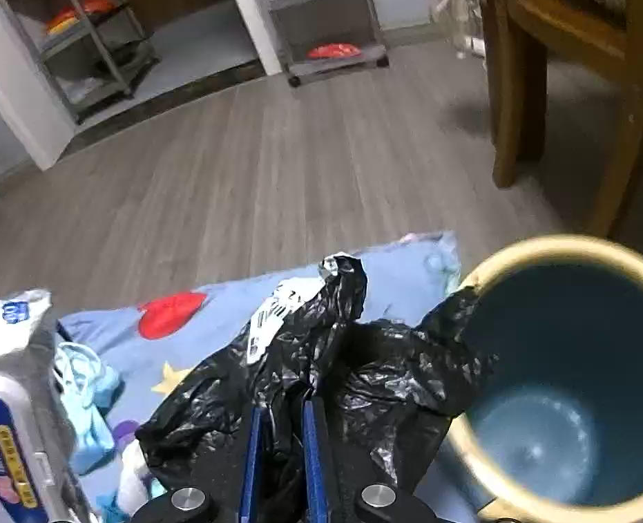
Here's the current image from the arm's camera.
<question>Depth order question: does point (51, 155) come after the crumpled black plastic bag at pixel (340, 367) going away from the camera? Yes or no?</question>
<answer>Yes.</answer>
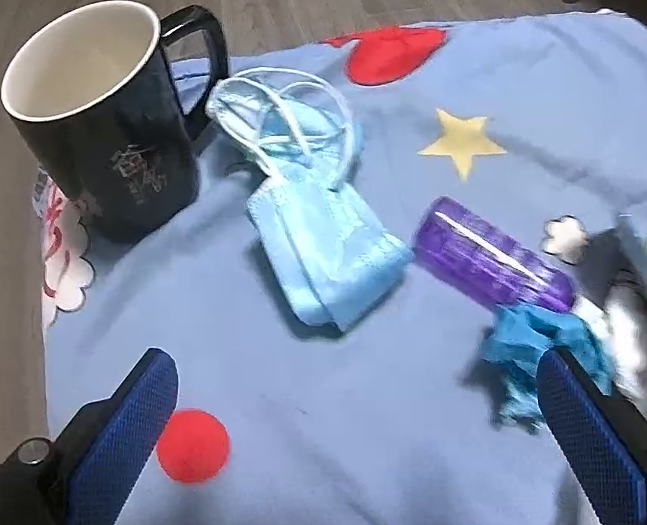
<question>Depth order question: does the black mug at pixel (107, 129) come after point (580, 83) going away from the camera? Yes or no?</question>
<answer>No.</answer>
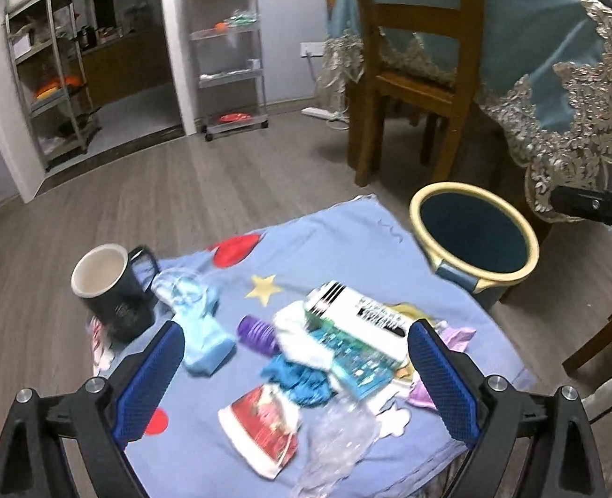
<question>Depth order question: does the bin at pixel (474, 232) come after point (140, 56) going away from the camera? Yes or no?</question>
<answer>No.</answer>
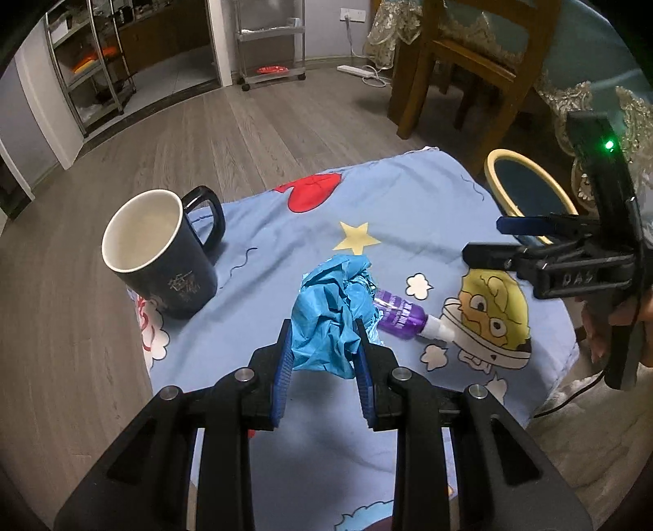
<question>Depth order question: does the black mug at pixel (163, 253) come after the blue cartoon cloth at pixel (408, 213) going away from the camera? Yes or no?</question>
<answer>No.</answer>
